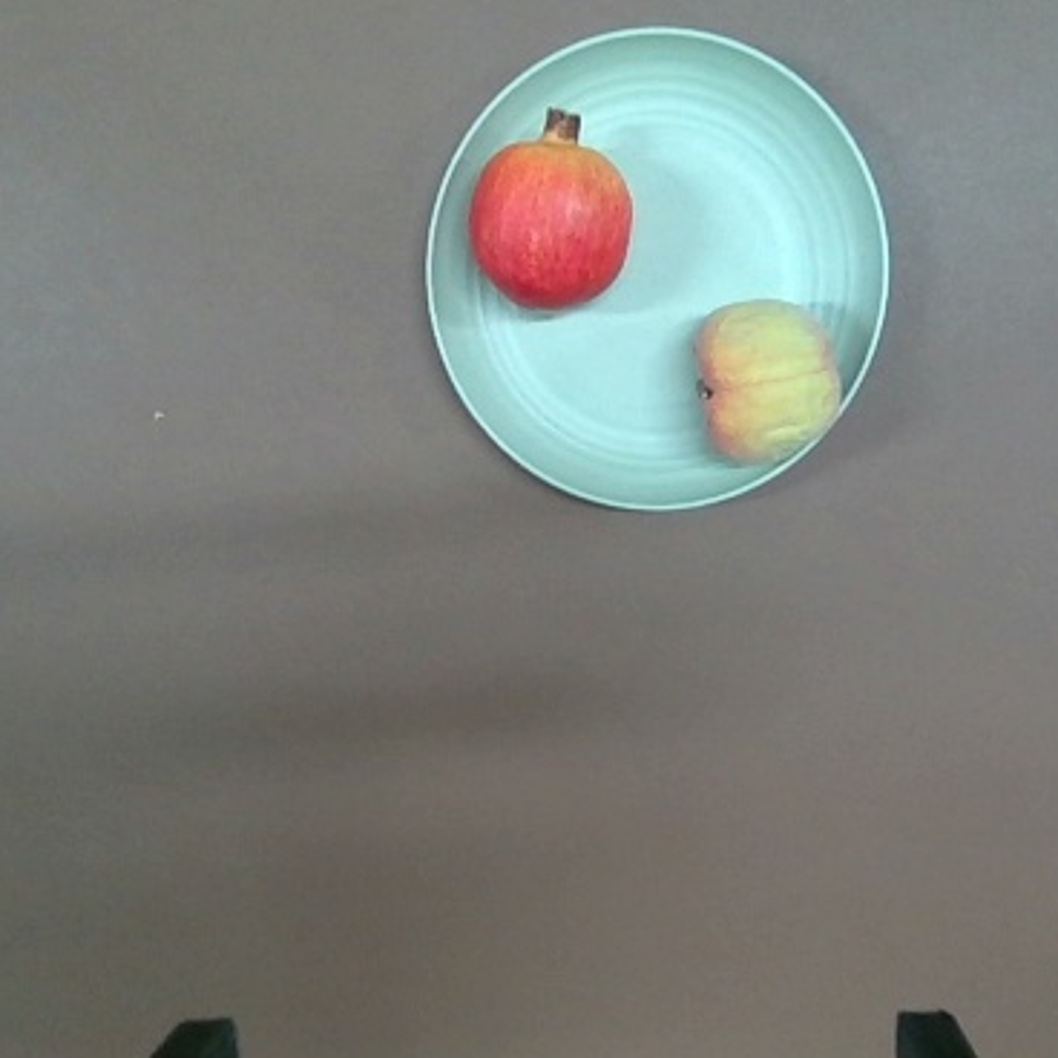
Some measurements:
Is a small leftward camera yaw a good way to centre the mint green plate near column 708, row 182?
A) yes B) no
B) no
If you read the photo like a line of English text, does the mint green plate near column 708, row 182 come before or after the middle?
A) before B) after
B) after
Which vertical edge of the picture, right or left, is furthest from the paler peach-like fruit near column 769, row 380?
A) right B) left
B) left
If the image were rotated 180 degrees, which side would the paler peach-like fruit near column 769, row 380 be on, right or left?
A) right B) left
B) left
